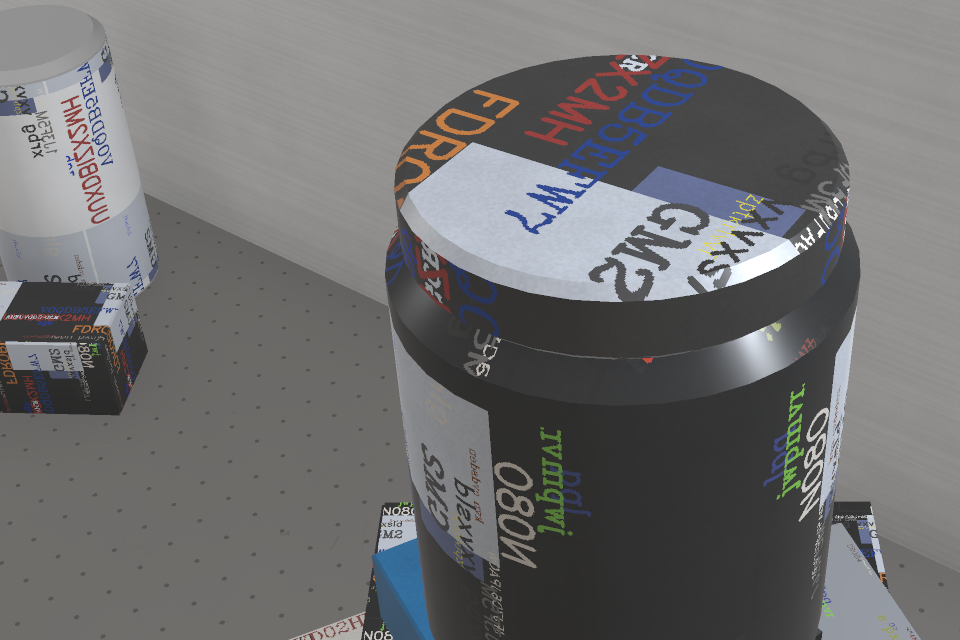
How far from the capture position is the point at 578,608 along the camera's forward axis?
0.27 m

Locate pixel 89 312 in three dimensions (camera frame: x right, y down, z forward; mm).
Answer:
(-155, -3, 594)

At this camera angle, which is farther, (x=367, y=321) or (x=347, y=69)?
(x=367, y=321)

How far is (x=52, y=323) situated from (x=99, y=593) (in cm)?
12.0

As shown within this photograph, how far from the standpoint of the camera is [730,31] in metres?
0.45

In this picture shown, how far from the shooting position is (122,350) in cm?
60.1

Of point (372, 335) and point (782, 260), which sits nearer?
point (782, 260)

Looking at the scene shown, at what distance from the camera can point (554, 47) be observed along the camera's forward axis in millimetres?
505

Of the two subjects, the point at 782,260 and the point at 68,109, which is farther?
the point at 68,109

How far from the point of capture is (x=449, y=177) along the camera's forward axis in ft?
0.84

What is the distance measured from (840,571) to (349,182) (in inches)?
11.34

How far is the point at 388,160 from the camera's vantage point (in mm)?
595

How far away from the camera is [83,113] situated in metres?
0.60

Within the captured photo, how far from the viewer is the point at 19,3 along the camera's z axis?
2.356 ft

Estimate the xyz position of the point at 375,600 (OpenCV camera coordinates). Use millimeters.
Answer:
(-31, 82, 439)

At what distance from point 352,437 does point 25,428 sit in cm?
13.3

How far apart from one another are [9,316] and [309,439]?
0.13m

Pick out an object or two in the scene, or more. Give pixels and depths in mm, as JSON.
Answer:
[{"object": "can", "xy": [67, 156], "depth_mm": 603}]
